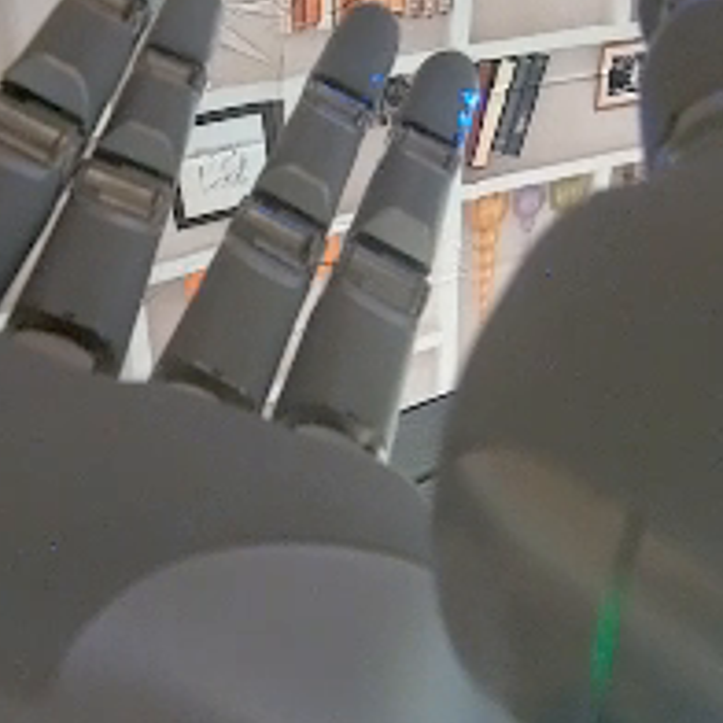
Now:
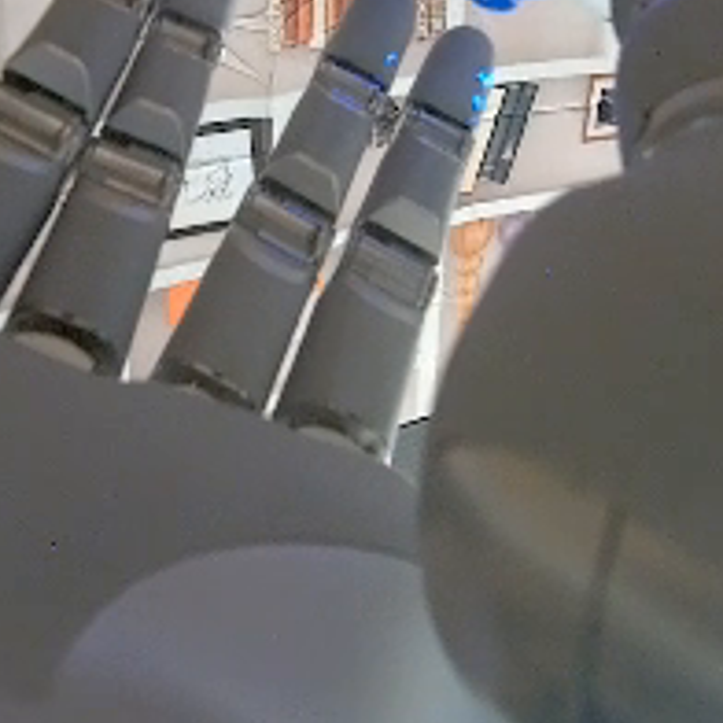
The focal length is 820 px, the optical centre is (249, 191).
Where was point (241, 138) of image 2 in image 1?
[253, 123]
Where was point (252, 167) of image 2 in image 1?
[264, 154]
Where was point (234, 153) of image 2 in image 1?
[247, 138]
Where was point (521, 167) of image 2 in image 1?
[534, 140]
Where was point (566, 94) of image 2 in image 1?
[577, 63]
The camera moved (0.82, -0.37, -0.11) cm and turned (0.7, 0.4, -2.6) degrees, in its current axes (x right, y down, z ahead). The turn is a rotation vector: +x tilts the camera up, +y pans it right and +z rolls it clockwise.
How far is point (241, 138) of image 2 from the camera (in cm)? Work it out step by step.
Match in image 1: (253, 123)
Lens distortion: small
Without the rotation = (253, 123) rotated by (-0.7, -0.4, 2.6) degrees = (250, 133)
Shift in x = 250 - 241 = 9 px, too small to triangulate
Depth by eye: about 72.2 cm
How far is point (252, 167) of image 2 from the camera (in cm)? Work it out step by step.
Match in image 1: (264, 154)
Lens distortion: small
Without the rotation = (264, 154) rotated by (-0.7, -0.4, 2.6) degrees = (260, 165)
Shift in x = 260 - 252 = 8 px, too small to triangulate
Depth by eye: about 73.5 cm
